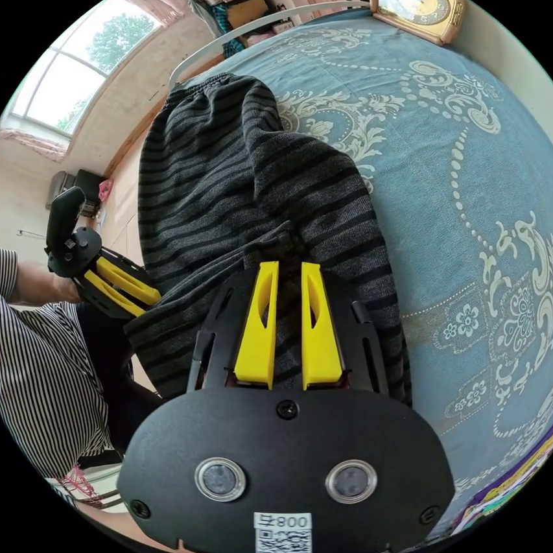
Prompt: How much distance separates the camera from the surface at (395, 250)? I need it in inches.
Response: 7.8 inches

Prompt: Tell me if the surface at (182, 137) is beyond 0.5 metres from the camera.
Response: no

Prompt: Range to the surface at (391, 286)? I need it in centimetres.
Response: 16.2 centimetres

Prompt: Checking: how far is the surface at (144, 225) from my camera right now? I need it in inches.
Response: 12.1 inches

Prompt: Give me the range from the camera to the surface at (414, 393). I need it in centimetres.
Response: 17.2 centimetres

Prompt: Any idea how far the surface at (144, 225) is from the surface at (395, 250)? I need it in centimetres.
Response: 43.9 centimetres

